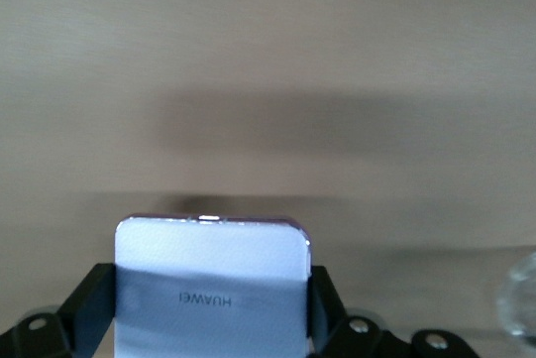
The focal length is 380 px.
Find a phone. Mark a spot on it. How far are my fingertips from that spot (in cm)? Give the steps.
Where the fingertips would meet: pixel (214, 280), depth: about 16.4 cm
Phone: pixel (211, 288), depth: about 14.4 cm
Ahead = object depth - fingertip depth = 14.4 - 16.4 = -2.0 cm
Right of the fingertips: about 0.0 cm
Down from the fingertips: about -0.4 cm
Distance = sqrt(ahead^2 + right^2 + down^2) = sqrt((-2.0)^2 + 0.0^2 + (-0.4)^2) = 2.0 cm
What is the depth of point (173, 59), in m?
0.183
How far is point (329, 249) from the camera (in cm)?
20.1
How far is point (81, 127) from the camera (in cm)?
18.7
